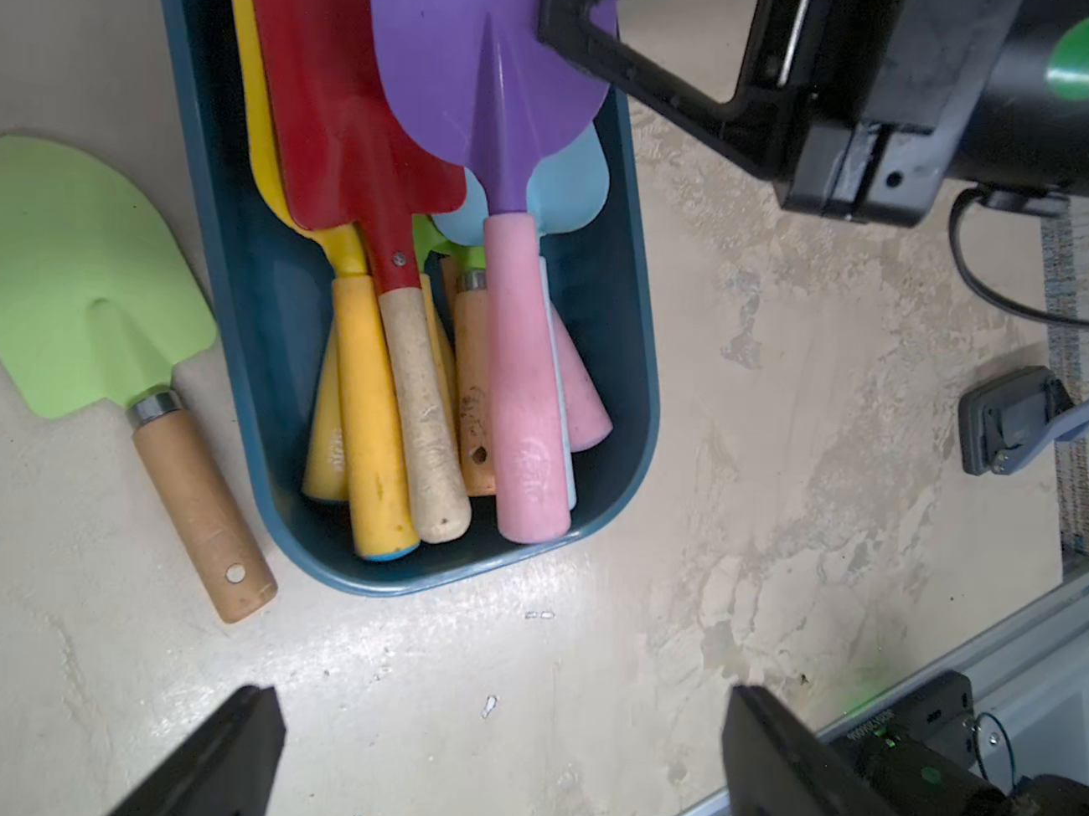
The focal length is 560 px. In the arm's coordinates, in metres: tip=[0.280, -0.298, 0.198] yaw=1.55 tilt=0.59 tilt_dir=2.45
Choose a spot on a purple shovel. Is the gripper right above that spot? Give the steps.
Purple shovel: pixel (476, 55)
Where the gripper would land: (379, 538)
Error right in the image ≈ 0.021 m
Error up in the image ≈ 0.143 m
Image right, in the arm's axes = (cos(yaw), sin(yaw)) = (cos(1.55), sin(1.55)) = (0.021, 1.000)
Image up, in the arm's axes = (-sin(yaw), cos(yaw)) = (-1.000, 0.021)
Move = error right * image right + error up * image up = 0.021 * (0.021, 1.000) + 0.143 * (-1.000, 0.021) = (-0.143, 0.024) m
New position = tip + move = (0.280, -0.298) + (-0.143, 0.024) = (0.137, -0.274) m
Distance to move = sqrt((-0.143)^2 + 0.024^2) = 0.145 m
Lined up (within 0.02 m)? 0.145 >= 0.02, so no
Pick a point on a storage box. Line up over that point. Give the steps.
Storage box: pixel (633, 344)
Where the gripper would land: (379, 538)
Error right in the image ≈ 0.109 m
Error up in the image ≈ 0.068 m
Image right, in the arm's axes = (cos(yaw), sin(yaw)) = (cos(1.55), sin(1.55)) = (0.021, 1.000)
Image up, in the arm's axes = (-sin(yaw), cos(yaw)) = (-1.000, 0.021)
Move = error right * image right + error up * image up = 0.109 * (0.021, 1.000) + 0.068 * (-1.000, 0.021) = (-0.066, 0.110) m
New position = tip + move = (0.280, -0.298) + (-0.066, 0.110) = (0.214, -0.188) m
Distance to move = sqrt((-0.066)^2 + 0.110^2) = 0.128 m
Lined up before the move (within 0.02 m)? 0.128 >= 0.02, so no
